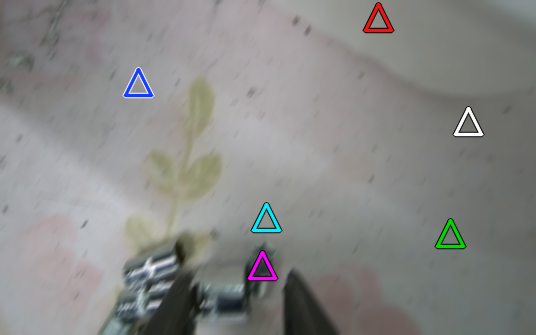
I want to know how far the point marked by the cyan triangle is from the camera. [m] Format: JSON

{"estimate_m": 0.113}

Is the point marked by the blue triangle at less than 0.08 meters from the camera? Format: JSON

{"estimate": false}

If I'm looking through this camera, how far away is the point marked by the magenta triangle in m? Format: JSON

{"estimate_m": 0.110}

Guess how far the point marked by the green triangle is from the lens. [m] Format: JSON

{"estimate_m": 0.111}

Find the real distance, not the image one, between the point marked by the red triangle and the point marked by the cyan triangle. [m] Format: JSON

{"estimate_m": 0.092}

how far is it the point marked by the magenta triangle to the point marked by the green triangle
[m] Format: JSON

{"estimate_m": 0.075}

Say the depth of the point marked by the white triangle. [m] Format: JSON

{"estimate_m": 0.109}

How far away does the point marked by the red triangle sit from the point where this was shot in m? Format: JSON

{"estimate_m": 0.108}

